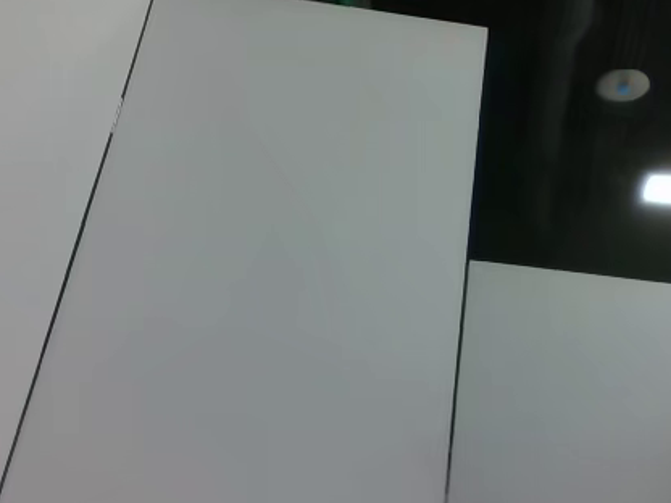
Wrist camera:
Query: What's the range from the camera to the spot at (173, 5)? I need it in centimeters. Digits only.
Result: 110.8
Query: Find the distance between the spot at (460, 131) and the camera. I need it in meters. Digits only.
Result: 1.056
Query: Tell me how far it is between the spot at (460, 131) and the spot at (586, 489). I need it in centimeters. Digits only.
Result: 64.3
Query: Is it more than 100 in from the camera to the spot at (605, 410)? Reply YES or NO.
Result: NO.
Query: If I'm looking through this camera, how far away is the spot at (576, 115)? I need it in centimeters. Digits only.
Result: 408.4
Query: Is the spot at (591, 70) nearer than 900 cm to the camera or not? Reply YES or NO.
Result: YES.
